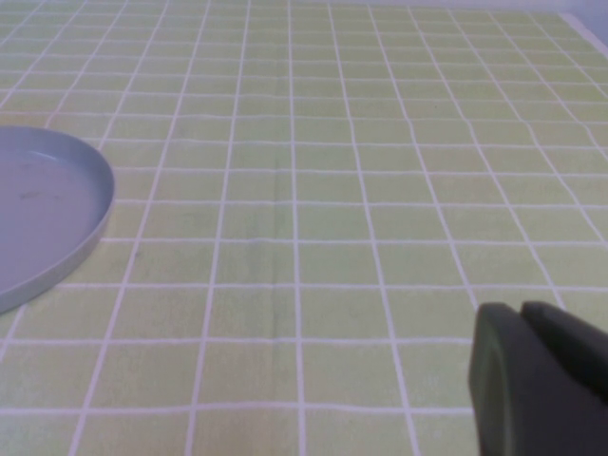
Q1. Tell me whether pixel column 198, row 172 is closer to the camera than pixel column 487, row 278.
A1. no

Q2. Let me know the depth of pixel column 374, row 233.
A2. about 385 mm

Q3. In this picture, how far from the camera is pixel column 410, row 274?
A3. about 355 mm

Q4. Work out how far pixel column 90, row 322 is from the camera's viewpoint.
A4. about 314 mm

